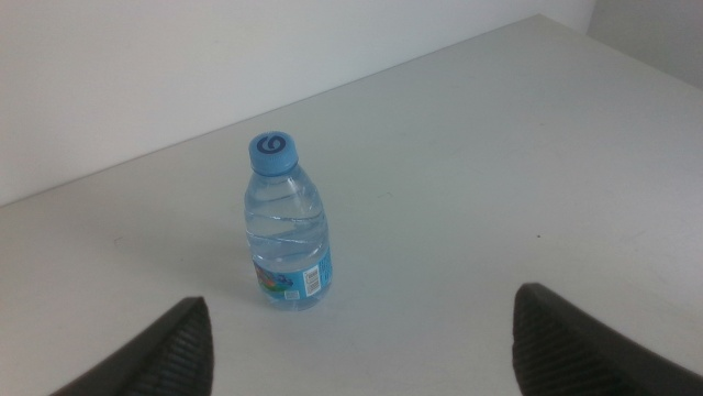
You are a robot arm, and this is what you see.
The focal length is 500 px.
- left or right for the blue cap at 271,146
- left
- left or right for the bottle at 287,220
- left
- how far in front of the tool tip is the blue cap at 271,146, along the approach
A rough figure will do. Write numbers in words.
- two hundred twenty-three millimetres
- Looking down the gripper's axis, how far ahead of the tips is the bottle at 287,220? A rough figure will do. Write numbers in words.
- two hundred twenty-six millimetres
